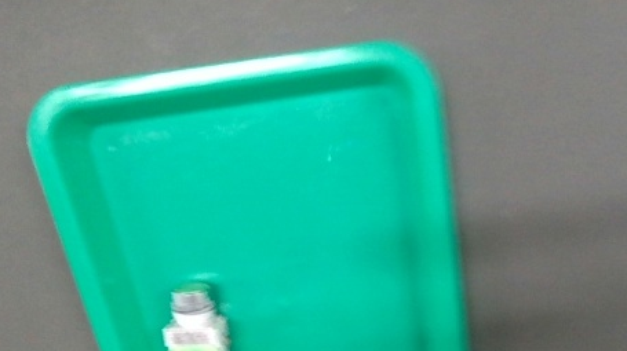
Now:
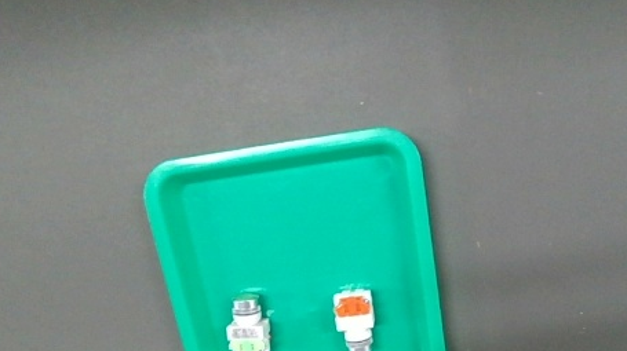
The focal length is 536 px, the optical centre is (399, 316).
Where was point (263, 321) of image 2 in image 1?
[217, 320]
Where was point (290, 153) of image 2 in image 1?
[247, 79]
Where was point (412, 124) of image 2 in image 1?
[422, 41]
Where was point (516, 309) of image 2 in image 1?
[553, 297]
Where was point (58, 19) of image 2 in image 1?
out of view
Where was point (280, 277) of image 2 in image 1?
[238, 259]
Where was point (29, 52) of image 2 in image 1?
out of view
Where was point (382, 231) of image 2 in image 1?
[379, 195]
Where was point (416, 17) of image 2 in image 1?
out of view
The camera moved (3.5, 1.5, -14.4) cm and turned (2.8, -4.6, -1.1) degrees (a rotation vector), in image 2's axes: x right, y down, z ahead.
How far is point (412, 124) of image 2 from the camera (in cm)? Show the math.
In image 1: (422, 41)
Lens distortion: small
Without the rotation = (422, 41) rotated by (-2.8, 4.6, 1.1) degrees = (469, 72)
Disparity in x = 469 − 412 = 57 px
Pixels from centre = 469 − 399 = 70 px
Depth = (focal length × move right − pixels from centre × move ahead) / disparity = (536 × 3.5 − 70 × (-14.4)) / 57 = (1876 − (-1008)) / 57 = 2884 / 57 = 50.6 cm
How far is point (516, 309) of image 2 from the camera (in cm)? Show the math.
In image 1: (553, 297)
Lens distortion: small
Without the rotation = (553, 297) rotated by (-2.8, 4.6, 1.1) degrees = (601, 327)
Disparity in x = 601 − 516 = 85 px
Pixels from centre = 601 − 399 = 202 px
Depth = (focal length × move right − pixels from centre × move ahead) / disparity = (536 × 3.5 − 202 × (-14.4)) / 85 = (1876 − (-2908.8)) / 85 = 4784.8 / 85 = 56.3 cm
